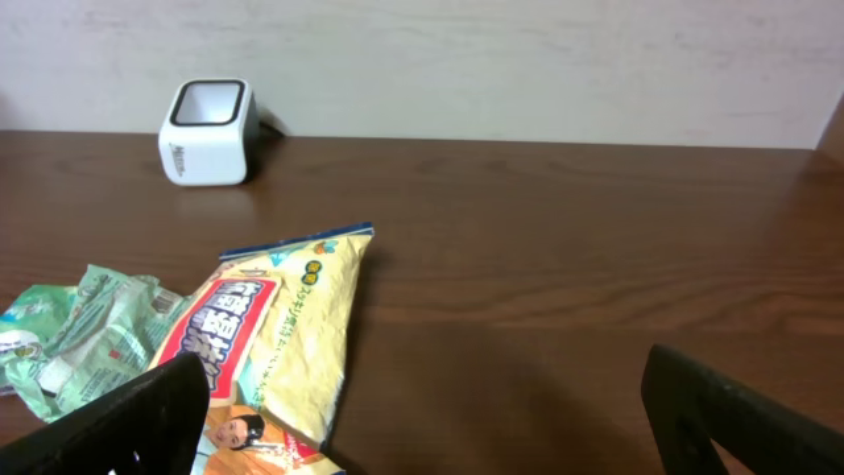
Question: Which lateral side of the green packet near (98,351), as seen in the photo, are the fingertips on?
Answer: right

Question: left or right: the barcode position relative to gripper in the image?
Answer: left

